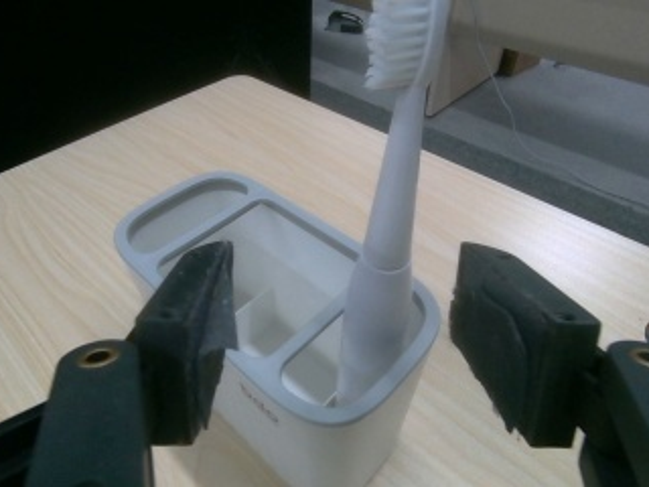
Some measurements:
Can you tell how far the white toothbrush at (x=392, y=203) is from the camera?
approx. 122 millimeters

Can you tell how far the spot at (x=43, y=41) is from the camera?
approx. 794 millimeters

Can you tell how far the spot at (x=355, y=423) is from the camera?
approx. 143 millimeters

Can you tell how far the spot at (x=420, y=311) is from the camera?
approx. 177 millimeters

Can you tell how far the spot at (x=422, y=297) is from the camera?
approx. 177 millimeters

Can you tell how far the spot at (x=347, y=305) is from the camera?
approx. 160 millimeters

